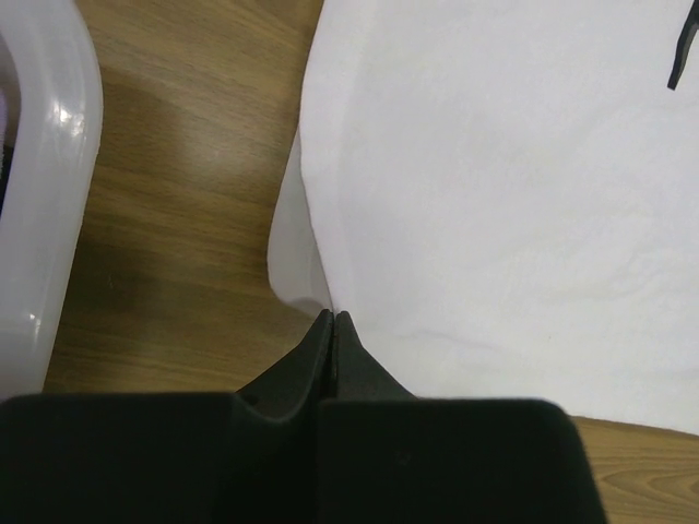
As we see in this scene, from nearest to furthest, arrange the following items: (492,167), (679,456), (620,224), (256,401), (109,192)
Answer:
(256,401)
(109,192)
(492,167)
(620,224)
(679,456)

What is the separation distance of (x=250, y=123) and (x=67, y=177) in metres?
0.117

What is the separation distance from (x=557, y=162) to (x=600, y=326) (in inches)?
4.29

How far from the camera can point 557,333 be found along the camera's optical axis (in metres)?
0.259

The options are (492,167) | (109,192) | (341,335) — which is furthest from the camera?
(492,167)

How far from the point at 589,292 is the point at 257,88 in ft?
0.725

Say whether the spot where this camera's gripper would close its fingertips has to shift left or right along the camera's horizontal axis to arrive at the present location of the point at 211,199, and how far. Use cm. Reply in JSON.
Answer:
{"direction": "left", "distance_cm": 5.7}

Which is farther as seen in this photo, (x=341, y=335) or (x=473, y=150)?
(x=473, y=150)

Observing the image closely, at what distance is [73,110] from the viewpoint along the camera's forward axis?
8.3 cm

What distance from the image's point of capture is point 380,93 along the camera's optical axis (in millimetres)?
204

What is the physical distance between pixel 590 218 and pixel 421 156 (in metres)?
0.115

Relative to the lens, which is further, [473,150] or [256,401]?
[473,150]

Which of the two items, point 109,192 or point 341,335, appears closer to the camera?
point 341,335

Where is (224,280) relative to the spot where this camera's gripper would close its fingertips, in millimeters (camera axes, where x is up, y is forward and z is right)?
(13, 50, -53)

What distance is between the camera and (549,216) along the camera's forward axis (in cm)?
24.3

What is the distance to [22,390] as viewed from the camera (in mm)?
86

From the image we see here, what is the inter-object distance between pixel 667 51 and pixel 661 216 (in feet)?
0.316

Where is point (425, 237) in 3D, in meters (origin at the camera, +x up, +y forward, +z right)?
(0.016, 0.223, 0.038)

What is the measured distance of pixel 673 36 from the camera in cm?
24.6

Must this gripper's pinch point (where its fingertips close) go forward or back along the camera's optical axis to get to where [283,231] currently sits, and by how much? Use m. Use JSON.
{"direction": "forward", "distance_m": 0.054}

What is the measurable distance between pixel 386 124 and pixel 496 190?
0.233 ft

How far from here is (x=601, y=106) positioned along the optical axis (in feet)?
0.788

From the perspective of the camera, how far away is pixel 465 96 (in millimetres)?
216

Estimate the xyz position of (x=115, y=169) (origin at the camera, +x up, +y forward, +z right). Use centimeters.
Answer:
(4.1, 17.9, -10.0)

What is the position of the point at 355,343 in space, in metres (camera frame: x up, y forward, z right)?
(-0.020, 0.110, 0.001)

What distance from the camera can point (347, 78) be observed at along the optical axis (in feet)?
0.655

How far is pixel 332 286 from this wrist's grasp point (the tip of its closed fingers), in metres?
0.065
